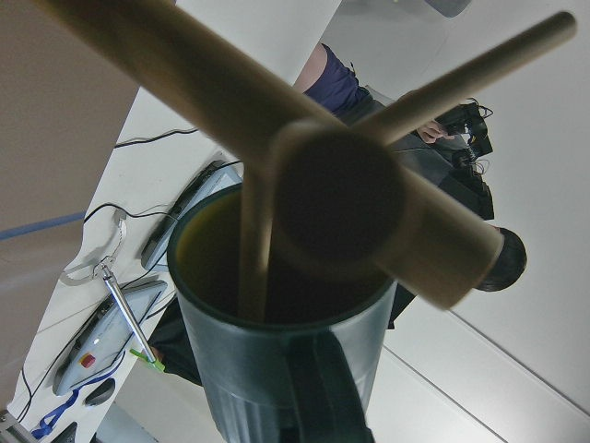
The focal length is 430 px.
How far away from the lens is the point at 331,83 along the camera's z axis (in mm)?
1218

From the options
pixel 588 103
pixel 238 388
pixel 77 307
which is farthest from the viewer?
pixel 588 103

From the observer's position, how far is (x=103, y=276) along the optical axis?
32.49 inches

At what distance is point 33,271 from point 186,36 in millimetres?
439

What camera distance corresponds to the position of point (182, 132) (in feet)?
2.546

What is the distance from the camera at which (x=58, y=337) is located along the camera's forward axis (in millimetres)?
878

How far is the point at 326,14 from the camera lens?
0.954m

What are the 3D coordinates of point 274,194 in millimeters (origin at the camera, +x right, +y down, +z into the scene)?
(-6, -8, 123)

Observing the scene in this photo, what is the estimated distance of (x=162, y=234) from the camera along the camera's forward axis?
937 mm

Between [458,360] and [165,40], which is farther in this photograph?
[458,360]

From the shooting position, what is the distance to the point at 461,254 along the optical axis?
0.130m

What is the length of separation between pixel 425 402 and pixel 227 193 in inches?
104.63

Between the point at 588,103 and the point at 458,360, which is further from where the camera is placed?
the point at 458,360

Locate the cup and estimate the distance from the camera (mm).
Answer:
[258, 369], 131 mm

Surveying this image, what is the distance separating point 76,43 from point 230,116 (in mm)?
278

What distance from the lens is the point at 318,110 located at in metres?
0.125

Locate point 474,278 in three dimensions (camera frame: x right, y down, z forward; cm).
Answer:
(5.5, 1.7, 13.3)

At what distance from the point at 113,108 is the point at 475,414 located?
101.70 inches
